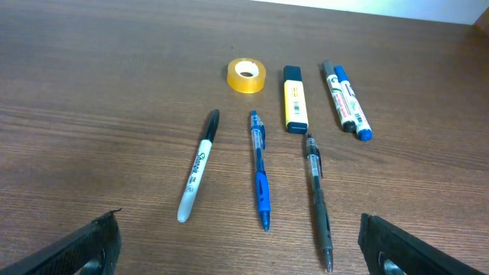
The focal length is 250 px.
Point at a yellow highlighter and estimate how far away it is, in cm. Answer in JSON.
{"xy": [296, 111], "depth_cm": 29.9}
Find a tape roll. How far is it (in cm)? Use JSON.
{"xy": [247, 72], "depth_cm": 35.0}
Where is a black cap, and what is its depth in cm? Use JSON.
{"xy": [212, 121], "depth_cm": 28.3}
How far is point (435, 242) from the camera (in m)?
0.225
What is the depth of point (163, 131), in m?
0.280
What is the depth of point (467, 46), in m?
0.502
